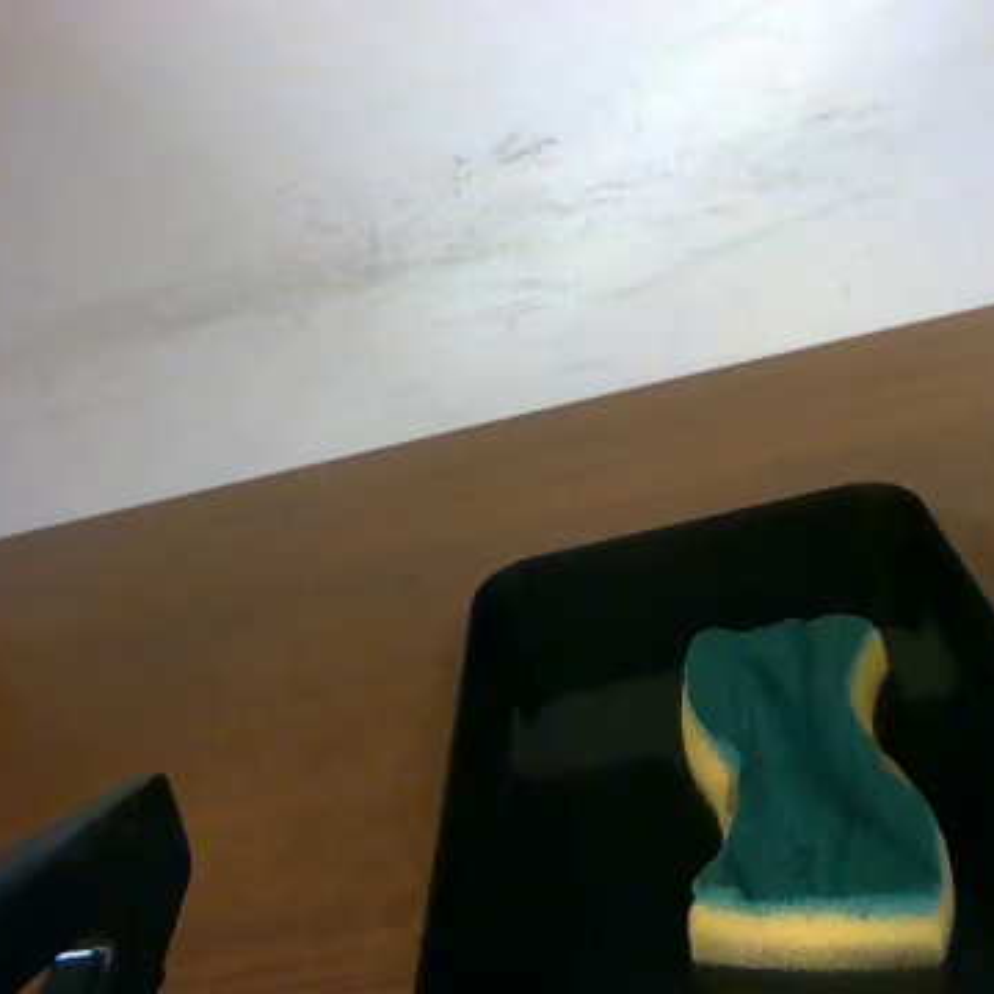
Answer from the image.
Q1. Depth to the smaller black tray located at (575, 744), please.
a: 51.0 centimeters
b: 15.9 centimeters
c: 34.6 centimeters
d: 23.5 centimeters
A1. c: 34.6 centimeters

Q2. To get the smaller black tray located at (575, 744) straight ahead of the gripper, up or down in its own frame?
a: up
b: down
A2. b: down

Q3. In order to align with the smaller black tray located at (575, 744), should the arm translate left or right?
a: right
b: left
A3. b: left

